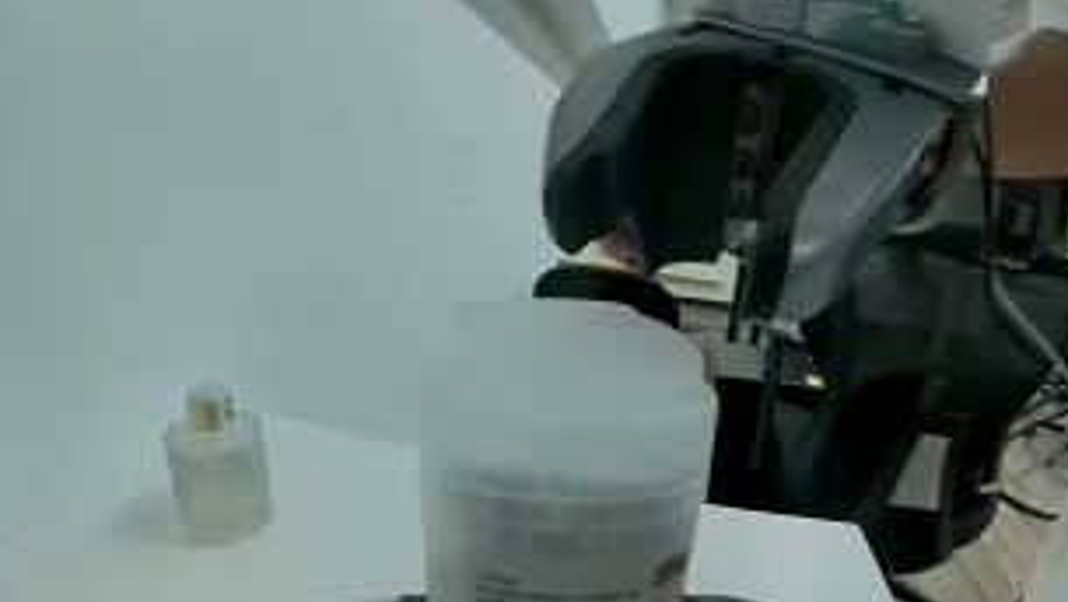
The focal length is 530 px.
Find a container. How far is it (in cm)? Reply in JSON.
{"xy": [562, 554], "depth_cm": 6.7}
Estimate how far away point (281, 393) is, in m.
0.571
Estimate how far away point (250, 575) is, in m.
0.299
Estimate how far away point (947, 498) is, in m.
0.858
